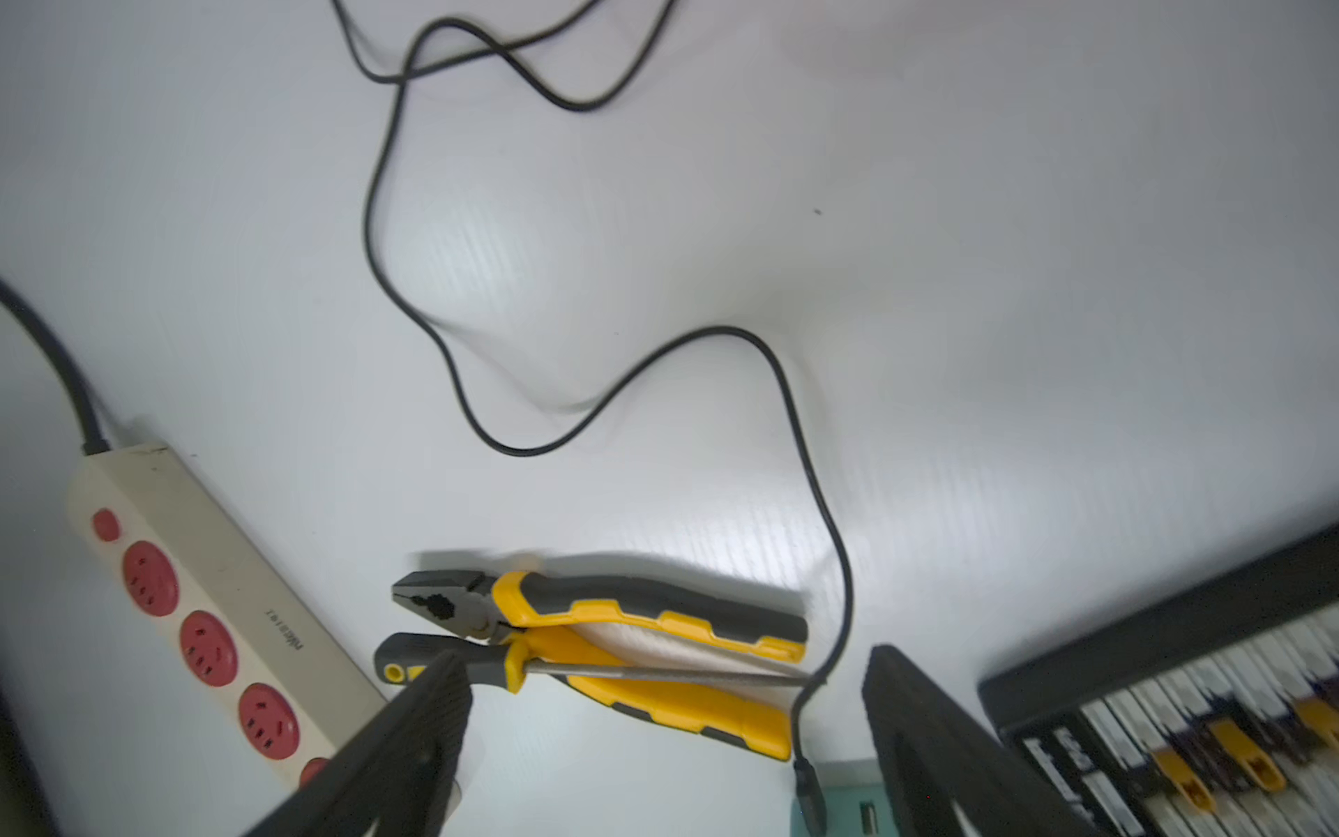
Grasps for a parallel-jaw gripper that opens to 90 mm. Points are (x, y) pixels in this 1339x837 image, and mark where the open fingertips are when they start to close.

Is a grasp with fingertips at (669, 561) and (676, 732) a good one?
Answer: Yes

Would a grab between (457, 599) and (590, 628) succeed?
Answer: No

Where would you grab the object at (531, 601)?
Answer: [[574, 702], [589, 545]]

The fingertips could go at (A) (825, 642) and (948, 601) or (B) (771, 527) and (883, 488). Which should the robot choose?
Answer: B

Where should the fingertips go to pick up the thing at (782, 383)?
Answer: [[761, 514], [878, 460]]

